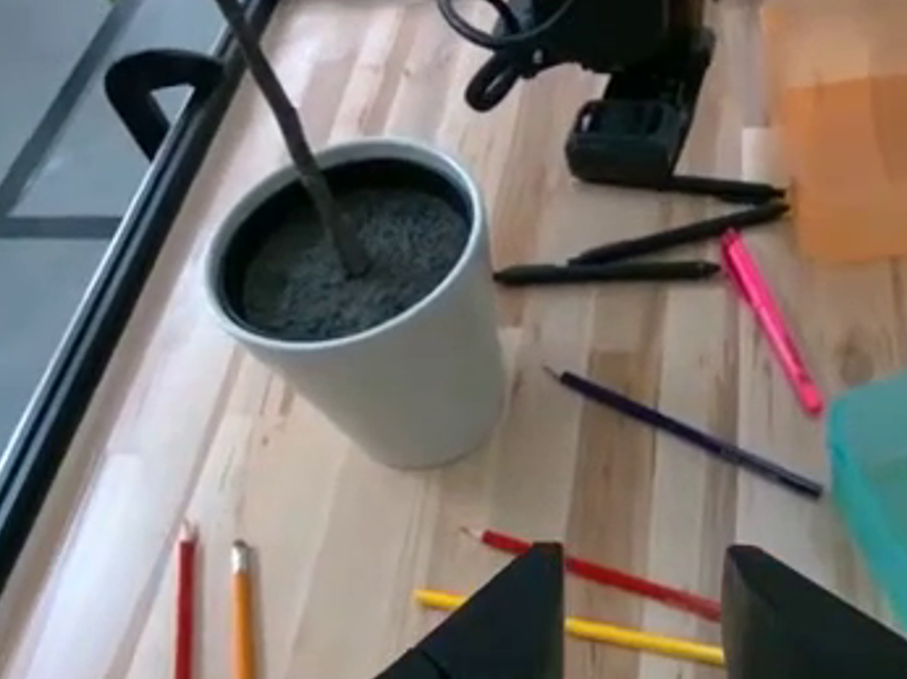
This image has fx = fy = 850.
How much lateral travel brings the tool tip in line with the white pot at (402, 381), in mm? Left by 93 millimeters.
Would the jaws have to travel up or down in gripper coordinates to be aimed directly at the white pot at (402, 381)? Down.
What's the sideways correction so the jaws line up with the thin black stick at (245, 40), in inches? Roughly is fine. Left by 5 inches.
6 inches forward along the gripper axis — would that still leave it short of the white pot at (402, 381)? Yes.
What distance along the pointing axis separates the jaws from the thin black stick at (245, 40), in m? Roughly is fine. ~0.25 meters.
